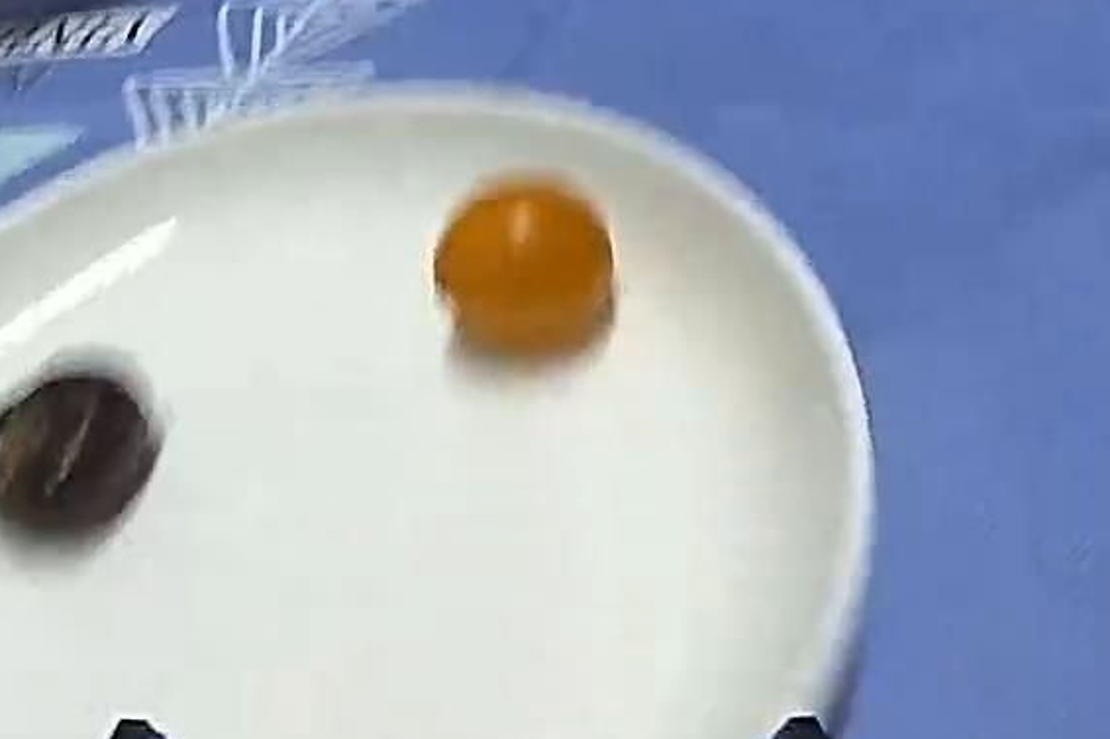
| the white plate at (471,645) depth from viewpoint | 22.5 cm. |
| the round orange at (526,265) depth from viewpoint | 25.8 cm. |
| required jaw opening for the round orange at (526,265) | 3.9 cm. |
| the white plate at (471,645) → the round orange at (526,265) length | 8.3 cm. |
